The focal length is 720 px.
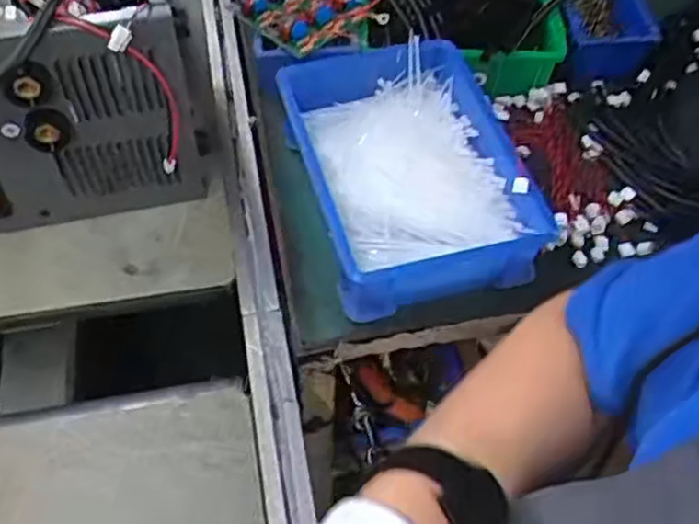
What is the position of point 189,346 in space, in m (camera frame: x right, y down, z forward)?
(-0.209, 0.109, 0.931)

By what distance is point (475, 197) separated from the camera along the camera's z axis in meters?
0.73

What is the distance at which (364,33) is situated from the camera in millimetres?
797

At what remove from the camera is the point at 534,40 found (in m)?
0.83

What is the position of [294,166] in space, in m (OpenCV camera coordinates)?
(-0.061, -0.106, 0.798)

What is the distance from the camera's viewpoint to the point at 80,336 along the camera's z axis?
0.89 metres

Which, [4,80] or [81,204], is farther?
[81,204]

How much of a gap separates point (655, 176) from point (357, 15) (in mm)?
371

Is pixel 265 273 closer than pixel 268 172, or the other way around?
pixel 265 273

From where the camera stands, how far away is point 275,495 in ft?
2.07

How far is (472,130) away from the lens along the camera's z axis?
762mm

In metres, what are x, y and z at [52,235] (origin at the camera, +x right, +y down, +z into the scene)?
(-0.324, -0.029, 0.782)

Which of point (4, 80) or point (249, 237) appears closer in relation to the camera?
point (4, 80)

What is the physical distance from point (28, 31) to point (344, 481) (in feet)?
2.38

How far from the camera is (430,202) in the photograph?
0.74 metres

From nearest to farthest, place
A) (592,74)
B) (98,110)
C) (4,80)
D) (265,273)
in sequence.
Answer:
(4,80) → (98,110) → (265,273) → (592,74)

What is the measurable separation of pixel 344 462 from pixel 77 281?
492 mm

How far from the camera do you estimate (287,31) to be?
80.0 cm

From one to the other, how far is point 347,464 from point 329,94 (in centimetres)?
54.2

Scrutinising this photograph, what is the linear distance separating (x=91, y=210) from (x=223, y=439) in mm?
307

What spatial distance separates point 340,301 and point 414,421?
14.17 inches

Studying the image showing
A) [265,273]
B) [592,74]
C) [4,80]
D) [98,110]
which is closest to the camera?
[4,80]

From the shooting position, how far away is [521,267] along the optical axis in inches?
27.81
